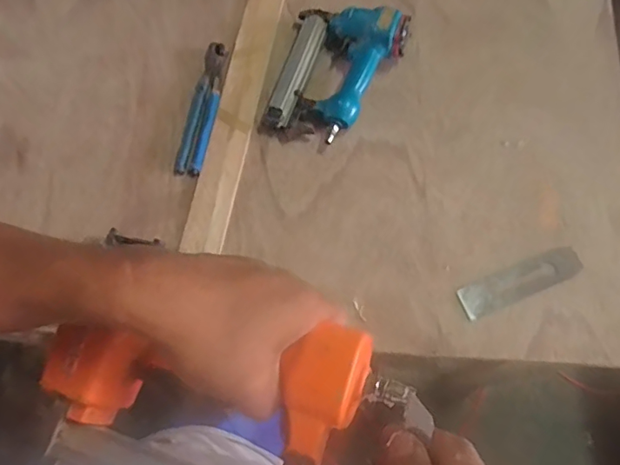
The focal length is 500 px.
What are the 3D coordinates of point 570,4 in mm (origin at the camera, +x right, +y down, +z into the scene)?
(405, -354, 771)

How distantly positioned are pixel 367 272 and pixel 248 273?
0.393 m

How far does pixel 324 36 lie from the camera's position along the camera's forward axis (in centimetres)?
77.7

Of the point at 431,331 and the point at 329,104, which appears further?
the point at 329,104

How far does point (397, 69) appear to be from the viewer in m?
0.772

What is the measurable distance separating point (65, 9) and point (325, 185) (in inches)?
20.48

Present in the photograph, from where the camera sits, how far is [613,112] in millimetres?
699

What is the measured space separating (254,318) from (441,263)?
0.451 m

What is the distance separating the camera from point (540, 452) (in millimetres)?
1359

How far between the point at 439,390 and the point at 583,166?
78.0cm

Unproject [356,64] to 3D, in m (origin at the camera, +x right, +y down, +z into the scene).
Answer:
(0.068, -0.245, 0.734)

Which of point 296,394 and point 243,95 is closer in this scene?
point 296,394

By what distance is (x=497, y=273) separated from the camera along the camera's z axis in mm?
656

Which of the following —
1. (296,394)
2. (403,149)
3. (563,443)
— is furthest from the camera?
(563,443)

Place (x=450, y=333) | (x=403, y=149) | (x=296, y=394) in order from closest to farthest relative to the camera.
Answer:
(x=296, y=394)
(x=450, y=333)
(x=403, y=149)

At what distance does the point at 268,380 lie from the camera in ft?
0.866

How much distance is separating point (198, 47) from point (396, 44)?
0.307m

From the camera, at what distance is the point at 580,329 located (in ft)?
2.034

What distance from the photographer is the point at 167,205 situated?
731 millimetres

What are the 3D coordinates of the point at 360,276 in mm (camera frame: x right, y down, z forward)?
(67, 59, 655)

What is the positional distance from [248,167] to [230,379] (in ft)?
1.672

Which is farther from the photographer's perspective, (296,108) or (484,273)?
(296,108)

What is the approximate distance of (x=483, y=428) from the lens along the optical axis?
1.236 m
